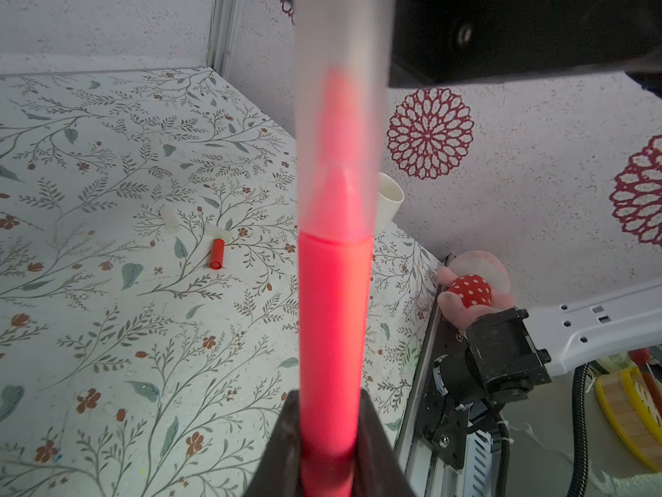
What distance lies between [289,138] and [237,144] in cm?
14.0

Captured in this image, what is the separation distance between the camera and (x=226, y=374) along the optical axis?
300mm

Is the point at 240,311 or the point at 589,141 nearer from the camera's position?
the point at 240,311

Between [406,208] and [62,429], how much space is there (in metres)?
0.634

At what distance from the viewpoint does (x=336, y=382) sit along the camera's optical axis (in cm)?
6.3

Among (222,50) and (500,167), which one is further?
(222,50)

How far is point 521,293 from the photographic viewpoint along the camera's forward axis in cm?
62.7

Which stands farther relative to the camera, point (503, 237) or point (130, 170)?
point (503, 237)

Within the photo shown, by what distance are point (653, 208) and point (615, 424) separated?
15.28 inches

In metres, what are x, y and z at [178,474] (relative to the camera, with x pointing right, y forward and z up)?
(-0.130, 0.239, -0.180)

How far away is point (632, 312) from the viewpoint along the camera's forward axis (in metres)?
0.272

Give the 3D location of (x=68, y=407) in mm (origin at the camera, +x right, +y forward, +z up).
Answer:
(-218, 232, -124)

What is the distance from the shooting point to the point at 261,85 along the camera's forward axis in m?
0.698

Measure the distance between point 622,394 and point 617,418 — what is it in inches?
1.79

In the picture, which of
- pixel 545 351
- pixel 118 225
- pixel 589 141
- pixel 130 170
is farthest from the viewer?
pixel 589 141

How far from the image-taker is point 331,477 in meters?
0.071

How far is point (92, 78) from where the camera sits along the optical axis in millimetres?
468

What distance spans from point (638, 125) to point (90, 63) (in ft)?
2.978

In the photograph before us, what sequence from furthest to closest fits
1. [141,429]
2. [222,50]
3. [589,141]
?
[222,50], [589,141], [141,429]

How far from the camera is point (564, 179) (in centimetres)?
49.9

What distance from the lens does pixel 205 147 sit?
19.45 inches

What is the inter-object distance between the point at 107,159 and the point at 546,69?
49.5 centimetres

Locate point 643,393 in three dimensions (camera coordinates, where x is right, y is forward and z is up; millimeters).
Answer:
(599, 539, -259)
